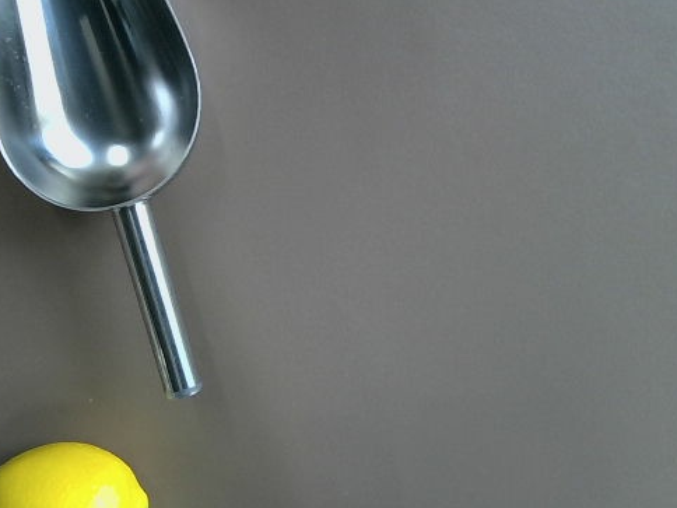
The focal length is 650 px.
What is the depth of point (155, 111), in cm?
30.8
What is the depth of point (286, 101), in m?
0.326
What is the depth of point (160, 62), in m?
0.298
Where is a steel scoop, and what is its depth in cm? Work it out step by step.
Location: (94, 93)
Edges: (13, 170), (188, 152)
Apparent size = sqrt((188 - 13)^2 + (170 - 152)^2) = 176 px
Physical size ≈ 8.2 cm
Depth = focal length * physical size / apparent size = 650 * 8.2 / 176 = 30.3 cm
